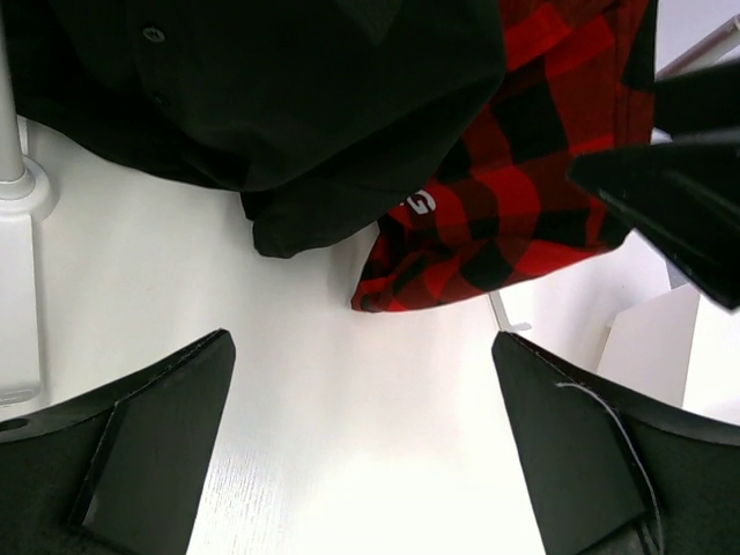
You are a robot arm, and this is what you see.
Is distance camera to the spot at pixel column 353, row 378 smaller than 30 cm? No.
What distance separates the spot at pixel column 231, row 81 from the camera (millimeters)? Estimated at 268 mm.
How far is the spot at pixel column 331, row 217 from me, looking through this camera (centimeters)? Its depth is about 34.2 cm.
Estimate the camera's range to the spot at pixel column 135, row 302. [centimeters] Estimated at 39.5 cm.
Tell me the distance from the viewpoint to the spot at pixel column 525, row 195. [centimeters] Looks like 28.5 cm.
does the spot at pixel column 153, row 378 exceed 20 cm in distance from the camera No.
